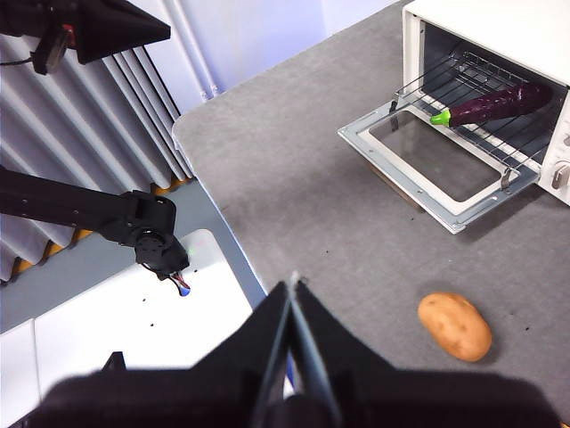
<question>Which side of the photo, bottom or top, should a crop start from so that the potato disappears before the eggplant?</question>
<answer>bottom</answer>
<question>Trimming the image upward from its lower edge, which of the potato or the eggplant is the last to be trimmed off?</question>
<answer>the eggplant</answer>
